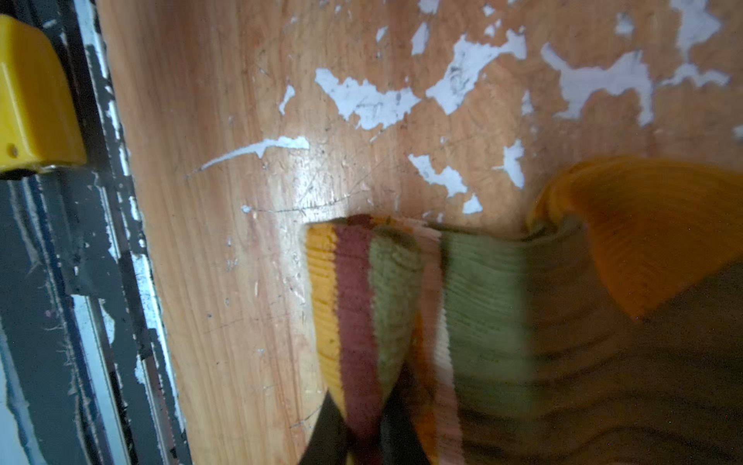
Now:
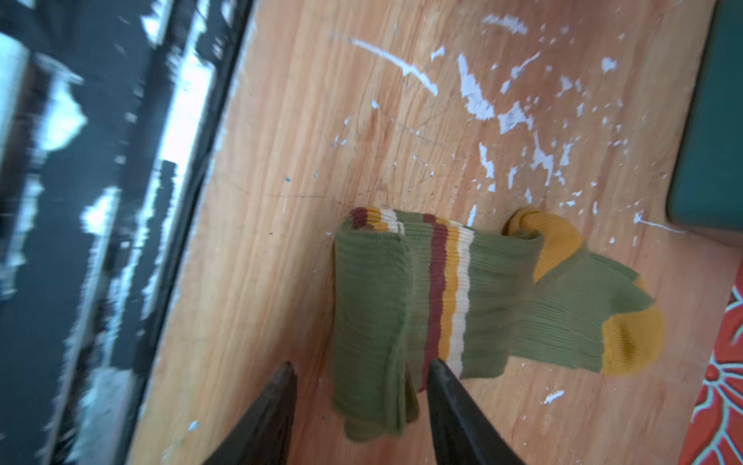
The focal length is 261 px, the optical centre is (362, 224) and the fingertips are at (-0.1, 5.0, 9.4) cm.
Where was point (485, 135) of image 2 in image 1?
[414, 139]
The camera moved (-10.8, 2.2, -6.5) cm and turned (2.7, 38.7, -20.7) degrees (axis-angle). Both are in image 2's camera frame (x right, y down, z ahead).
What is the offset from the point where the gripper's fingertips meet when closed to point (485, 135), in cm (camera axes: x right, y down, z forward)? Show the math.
In image 1: (414, 139)
Lens distortion: small
Corrected for the turn = (414, 139) rotated by (-2.7, -38.7, 20.7) degrees = (260, 139)
Disparity in x = 260 - 485 = -225 px
Pixels from centre = 260 - 362 = -102 px
Depth = (focal length * move right - pixels from centre * move ahead) / disparity = (261 * (-10.8) - (-102) * (-6.5)) / (-225) = (-2818.8 - 663) / (-225) = -3481.8 / (-225) = 15.5 cm
Right of the camera: about 7.3 cm
Down from the camera: about -5.0 cm
From the fingertips = (right, down, depth) - fingertips = (7.3, -5.0, 15.5) - (-0.1, 5.0, 9.4) = (7.4, -10.0, 6.1) cm
Is that point where the fingertips would close? no
